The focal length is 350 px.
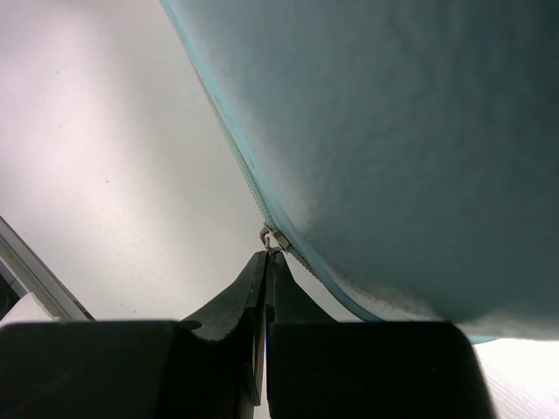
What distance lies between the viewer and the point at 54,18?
0.398m

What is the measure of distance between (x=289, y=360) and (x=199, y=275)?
245 mm

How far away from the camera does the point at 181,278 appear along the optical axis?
10.58 inches

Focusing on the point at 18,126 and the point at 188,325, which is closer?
the point at 188,325

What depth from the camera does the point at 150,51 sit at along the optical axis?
0.345 metres

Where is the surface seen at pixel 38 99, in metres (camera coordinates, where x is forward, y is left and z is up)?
(0.366, 0.260, 0.121)

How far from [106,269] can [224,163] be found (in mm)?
133

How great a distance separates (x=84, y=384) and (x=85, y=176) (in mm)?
339

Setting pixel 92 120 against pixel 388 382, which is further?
pixel 92 120

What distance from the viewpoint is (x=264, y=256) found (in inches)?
5.27

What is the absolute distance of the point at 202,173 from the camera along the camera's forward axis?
290 mm

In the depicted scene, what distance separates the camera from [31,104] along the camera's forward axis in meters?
0.367

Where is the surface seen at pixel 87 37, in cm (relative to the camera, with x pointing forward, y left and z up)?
(37.4, 21.2, 19.1)

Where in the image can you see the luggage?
(393, 131)

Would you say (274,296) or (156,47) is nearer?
(274,296)

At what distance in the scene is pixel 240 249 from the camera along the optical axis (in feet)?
0.863

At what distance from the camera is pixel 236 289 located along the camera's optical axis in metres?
0.098

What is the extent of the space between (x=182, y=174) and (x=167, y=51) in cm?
13.7
